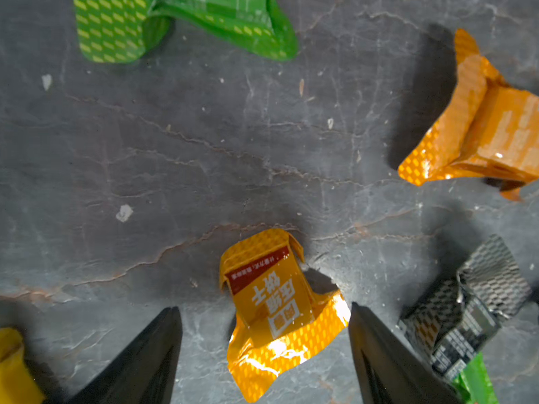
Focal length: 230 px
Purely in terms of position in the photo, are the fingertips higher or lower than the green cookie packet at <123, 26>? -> Lower
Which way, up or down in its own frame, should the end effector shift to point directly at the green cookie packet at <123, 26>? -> Up
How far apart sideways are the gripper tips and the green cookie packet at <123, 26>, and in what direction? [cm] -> Left by 5.2 cm
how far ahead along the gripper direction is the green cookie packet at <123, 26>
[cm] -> 4.0 cm
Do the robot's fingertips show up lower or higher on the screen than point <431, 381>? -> Higher
